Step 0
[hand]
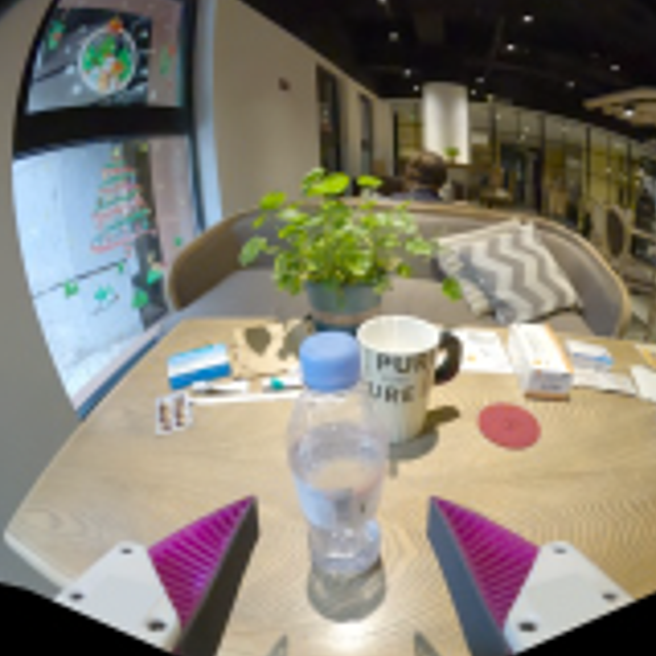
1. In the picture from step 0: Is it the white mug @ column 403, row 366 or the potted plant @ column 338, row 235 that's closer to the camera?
white mug
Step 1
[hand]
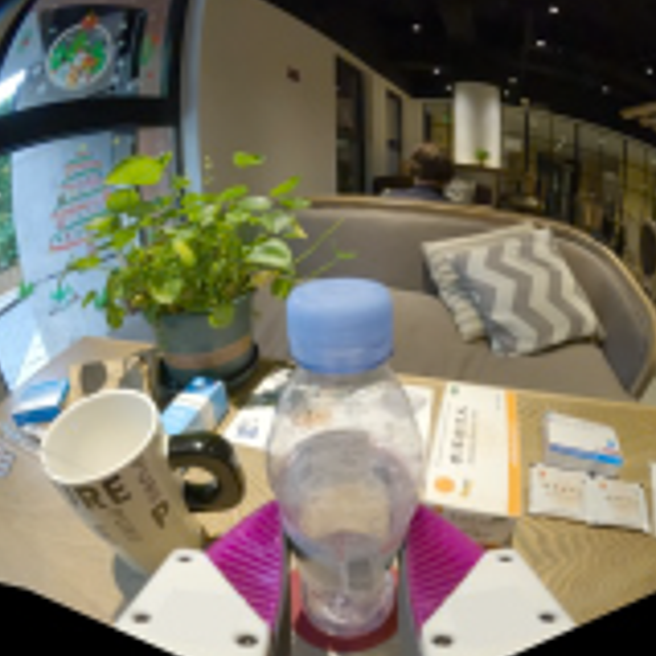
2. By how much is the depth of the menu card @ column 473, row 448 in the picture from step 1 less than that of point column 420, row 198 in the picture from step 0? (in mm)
1446
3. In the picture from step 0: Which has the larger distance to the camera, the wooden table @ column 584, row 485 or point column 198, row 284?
point column 198, row 284
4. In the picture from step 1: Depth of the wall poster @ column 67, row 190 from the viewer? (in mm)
1004
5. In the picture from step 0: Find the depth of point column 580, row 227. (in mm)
4737
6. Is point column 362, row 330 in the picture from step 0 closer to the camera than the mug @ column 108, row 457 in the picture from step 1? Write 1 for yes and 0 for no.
0
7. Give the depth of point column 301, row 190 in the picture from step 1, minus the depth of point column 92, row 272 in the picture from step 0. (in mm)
1564
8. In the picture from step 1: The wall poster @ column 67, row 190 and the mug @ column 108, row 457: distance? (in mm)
1314
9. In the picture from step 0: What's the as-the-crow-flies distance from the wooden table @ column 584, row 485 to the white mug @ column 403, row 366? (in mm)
265
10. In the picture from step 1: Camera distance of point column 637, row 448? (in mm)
289
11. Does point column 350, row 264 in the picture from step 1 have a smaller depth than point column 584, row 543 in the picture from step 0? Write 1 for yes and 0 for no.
0
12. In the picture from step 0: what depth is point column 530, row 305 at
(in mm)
1179
